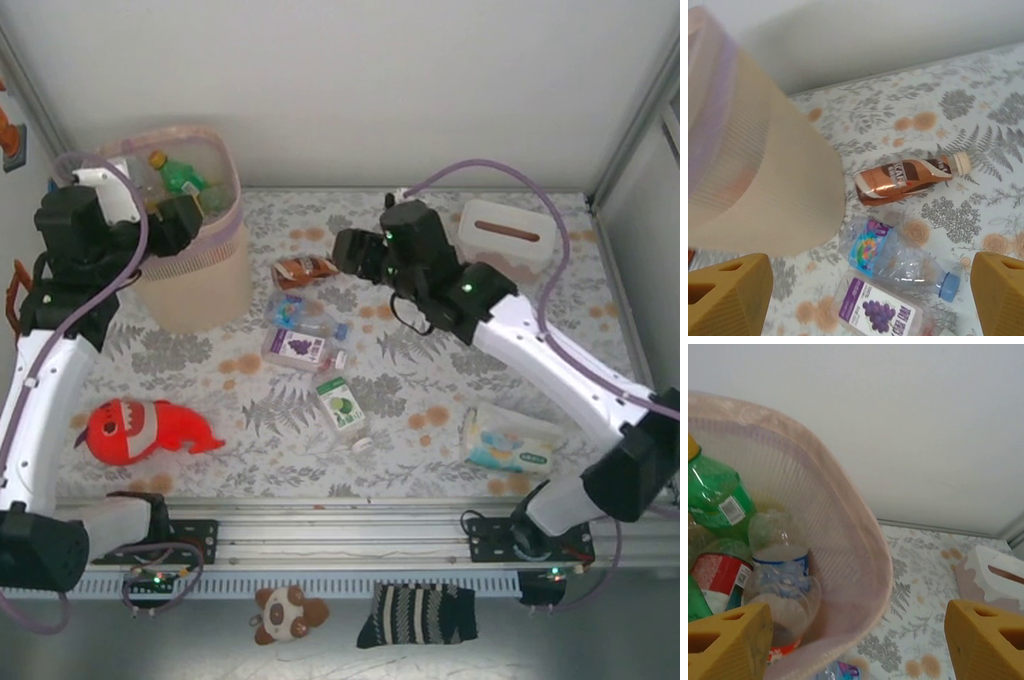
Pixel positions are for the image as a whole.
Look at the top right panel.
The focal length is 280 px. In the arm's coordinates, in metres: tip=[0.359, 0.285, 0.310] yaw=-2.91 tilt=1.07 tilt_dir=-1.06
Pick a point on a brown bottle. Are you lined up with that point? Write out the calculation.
Brown bottle: pixel (906, 179)
Going straight down, the gripper lands at: (986, 313)
Error right in the image ≈ -0.064 m
Error up in the image ≈ 0.164 m
Image right, in the arm's axes = (cos(yaw), sin(yaw)) = (cos(-2.91), sin(-2.91)) = (-0.973, -0.230)
Image up, in the arm's axes = (-sin(yaw), cos(yaw)) = (0.230, -0.973)
Move = error right · image right + error up · image up = -0.064 · (-0.973, -0.230) + 0.164 · (0.230, -0.973) = (0.100, -0.145) m
Target = tip + move = (0.359, 0.285) + (0.100, -0.145) = (0.459, 0.140) m
Length of the move = √(0.100² + (-0.145)²) = 0.176 m
Lined up (within 0.02 m)? 0.176 ≥ 0.02, so no
